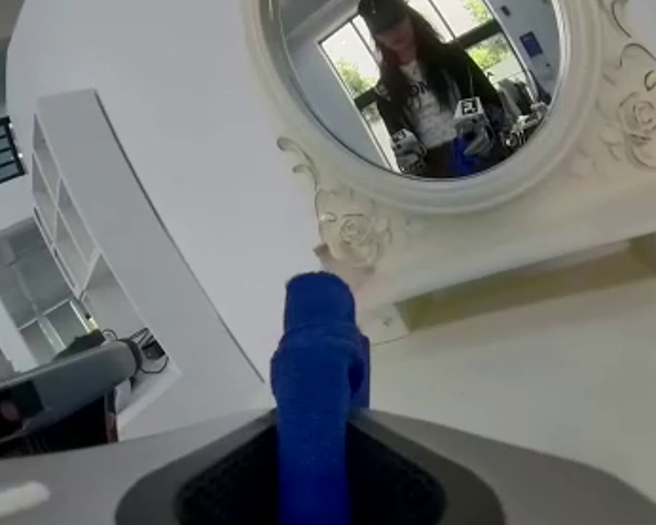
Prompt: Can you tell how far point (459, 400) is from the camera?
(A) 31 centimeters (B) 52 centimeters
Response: (A) 31 centimeters

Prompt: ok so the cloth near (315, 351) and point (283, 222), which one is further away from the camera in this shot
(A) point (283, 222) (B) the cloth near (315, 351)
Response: (A) point (283, 222)

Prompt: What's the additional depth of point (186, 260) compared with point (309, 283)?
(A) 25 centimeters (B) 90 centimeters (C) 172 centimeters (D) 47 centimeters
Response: (B) 90 centimeters

